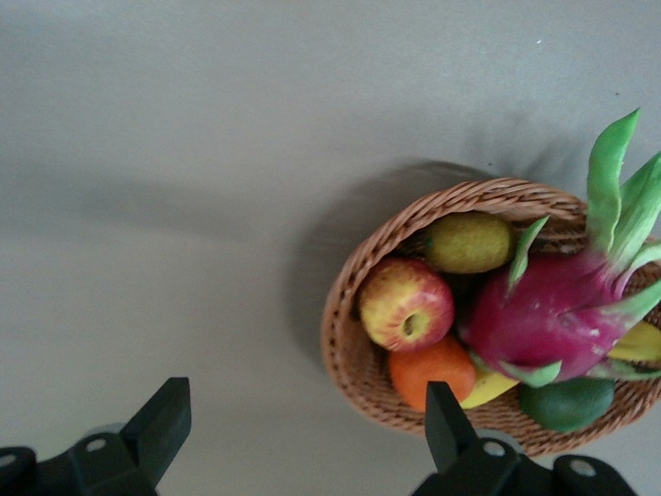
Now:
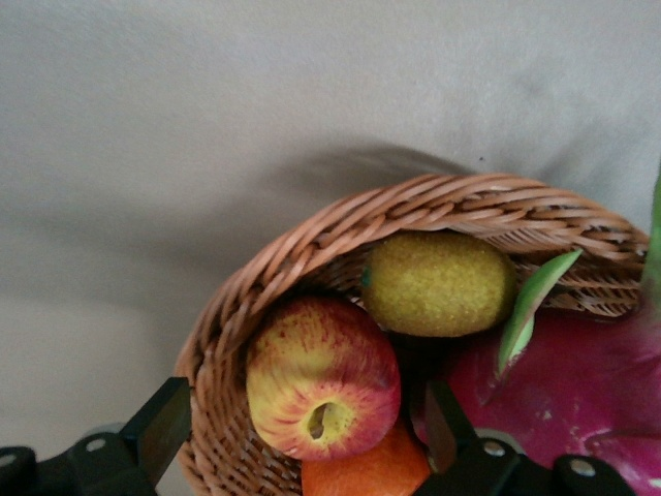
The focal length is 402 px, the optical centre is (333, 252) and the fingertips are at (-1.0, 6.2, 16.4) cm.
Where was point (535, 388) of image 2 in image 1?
[530, 293]
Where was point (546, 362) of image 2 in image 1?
[535, 280]
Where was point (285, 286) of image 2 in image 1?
[391, 248]
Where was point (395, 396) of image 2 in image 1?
[451, 307]
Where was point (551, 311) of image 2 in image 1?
[537, 253]
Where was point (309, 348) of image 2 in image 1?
[403, 283]
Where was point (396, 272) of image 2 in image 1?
[448, 236]
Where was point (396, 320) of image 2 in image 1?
[449, 264]
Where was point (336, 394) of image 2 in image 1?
[420, 307]
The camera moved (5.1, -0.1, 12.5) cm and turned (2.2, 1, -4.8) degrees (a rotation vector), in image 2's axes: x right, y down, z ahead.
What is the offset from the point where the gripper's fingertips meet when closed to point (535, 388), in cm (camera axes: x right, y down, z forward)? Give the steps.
In image 1: (530, 293)
Lens distortion: small
Corrected for the turn = (530, 293) rotated by (-2.2, -1, 4.8) degrees = (518, 324)
Shift in y = 324 − 388 = -64 px
Pixels from centre = 324 − 252 = 72 px
Depth = (focal length × move down − pixels from centre × move ahead) ÷ shift = (402 × (-0.1) − 72 × 12.5) ÷ (-64) = (-40.2 − 900) ÷ (-64) = -940.2 ÷ (-64) = 14.7 cm
Right of the camera = (x − centre x) × depth ÷ focal length = (535 − 333) × 14.7 ÷ 402 = 7.4 cm
Down from the camera = (y − centre y) × depth ÷ focal length = (388 − 252) × 14.7 ÷ 402 = 5.0 cm
Offset = (right, down, depth) − fingertips = (7.4, 5.0, 14.7) − (-1.0, 6.2, 16.4) = (8.4, -1.2, -1.7) cm
Would the fingertips close on that exact spot? no
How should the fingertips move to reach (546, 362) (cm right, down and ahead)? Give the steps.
In image 1: (535, 280)
Lens distortion: small
Corrected for the turn = (535, 280) rotated by (-2.2, -1, 4.8) degrees = (523, 312)
Shift in y = 312 − 362 = -50 px
Pixels from centre = 312 − 252 = 60 px
Depth = (focal length × move down − pixels from centre × move ahead) ÷ shift = (402 × (-0.1) − 60 × 12.5) ÷ (-50) = (-40.2 − 750) ÷ (-50) = -790.2 ÷ (-50) = 15.8 cm
Right of the camera = (x − centre x) × depth ÷ focal length = (546 − 333) × 15.8 ÷ 402 = 8.4 cm
Down from the camera = (y − centre y) × depth ÷ focal length = (362 − 252) × 15.8 ÷ 402 = 4.3 cm
Offset = (right, down, depth) − fingertips = (8.4, 4.3, 15.8) − (-1.0, 6.2, 16.4) = (9.4, -1.9, -0.6) cm
Would the fingertips close on that exact spot? no
